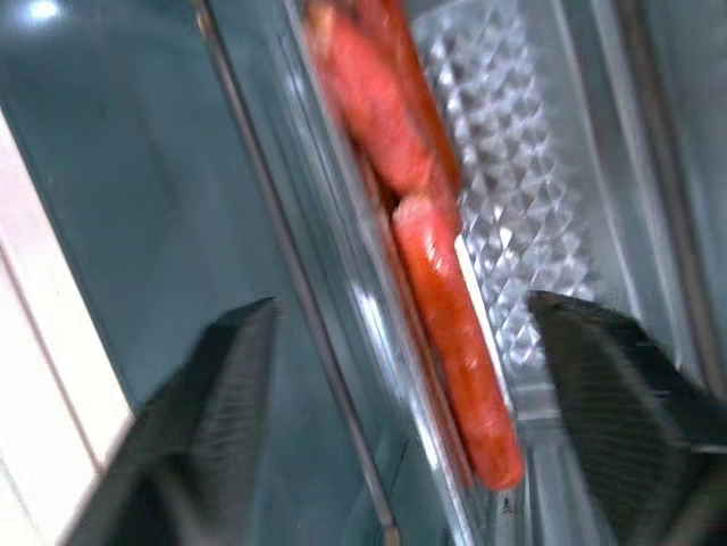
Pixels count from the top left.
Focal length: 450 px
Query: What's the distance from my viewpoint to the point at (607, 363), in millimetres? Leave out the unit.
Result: 71
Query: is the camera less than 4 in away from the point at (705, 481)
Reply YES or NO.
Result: YES
